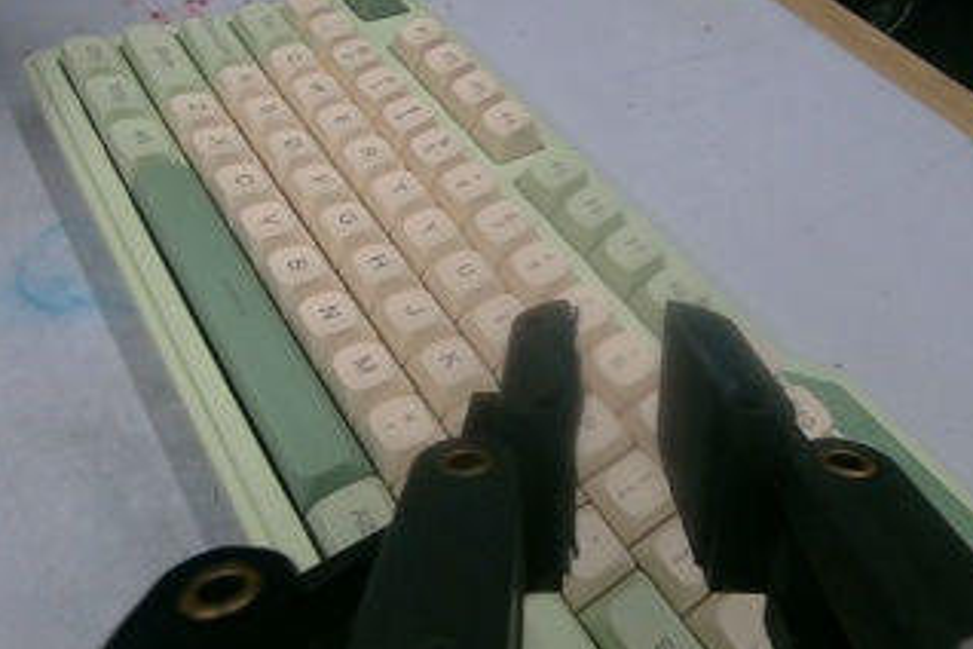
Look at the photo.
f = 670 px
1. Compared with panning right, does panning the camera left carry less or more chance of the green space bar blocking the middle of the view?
More
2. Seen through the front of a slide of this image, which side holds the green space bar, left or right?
Left
